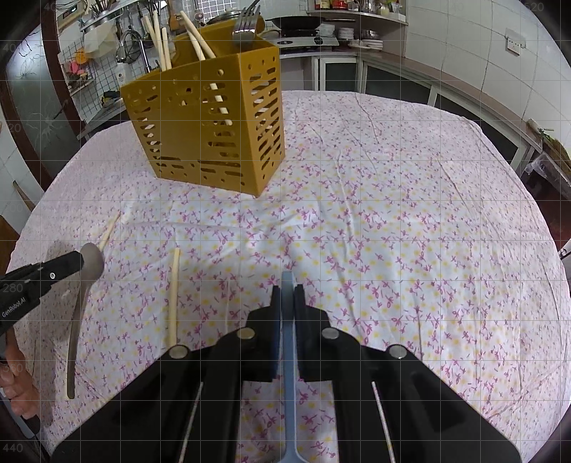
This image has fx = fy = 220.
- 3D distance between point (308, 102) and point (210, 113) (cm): 26
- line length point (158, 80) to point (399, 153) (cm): 28
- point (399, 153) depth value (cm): 24
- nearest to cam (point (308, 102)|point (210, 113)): point (210, 113)
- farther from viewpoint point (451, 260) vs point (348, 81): point (348, 81)
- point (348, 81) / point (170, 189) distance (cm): 133
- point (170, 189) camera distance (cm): 22
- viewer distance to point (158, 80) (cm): 13
